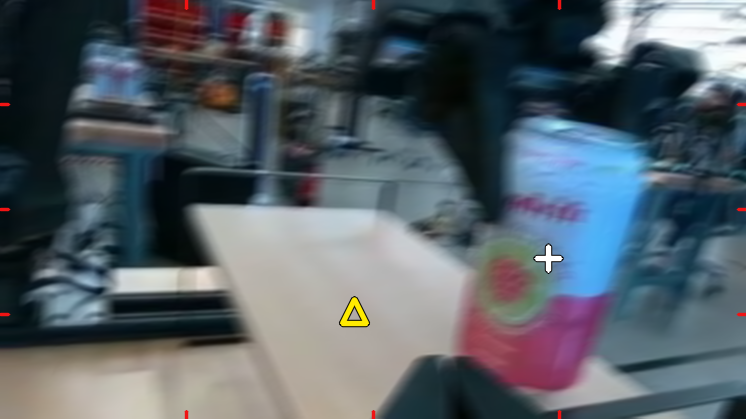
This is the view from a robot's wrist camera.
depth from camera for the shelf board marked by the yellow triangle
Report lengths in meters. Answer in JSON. {"estimate_m": 0.344}
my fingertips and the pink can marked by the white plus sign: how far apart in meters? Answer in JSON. {"estimate_m": 0.144}
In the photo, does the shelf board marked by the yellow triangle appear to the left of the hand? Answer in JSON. {"estimate": true}
